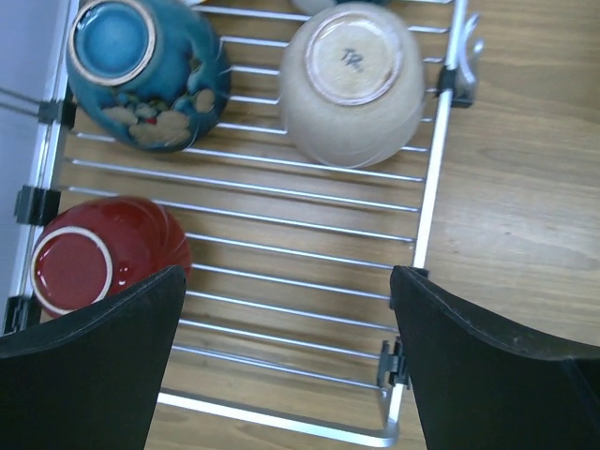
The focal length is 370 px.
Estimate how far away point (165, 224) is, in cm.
29.3
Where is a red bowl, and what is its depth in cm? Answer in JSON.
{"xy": [105, 244], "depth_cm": 24.5}
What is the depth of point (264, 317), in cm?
34.2
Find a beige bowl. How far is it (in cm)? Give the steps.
Position in the image: (352, 74)
Endpoints: (279, 89), (423, 81)
Size in the image = √((423 − 279)² + (89 − 81)²) = 144 px
Physical size ≈ 9.7 cm
Depth = focal length × physical size / size in the image = 370 × 9.7 / 144 = 24.9 cm
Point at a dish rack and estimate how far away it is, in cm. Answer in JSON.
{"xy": [298, 239], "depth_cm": 33.9}
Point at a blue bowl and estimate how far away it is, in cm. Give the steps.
Position in the image: (148, 67)
Endpoints: (69, 76), (230, 76)
Size in the image = 230 − 69 = 161 px
Physical size ≈ 11.3 cm
Depth = focal length × physical size / size in the image = 370 × 11.3 / 161 = 26.0 cm
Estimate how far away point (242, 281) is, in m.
0.345
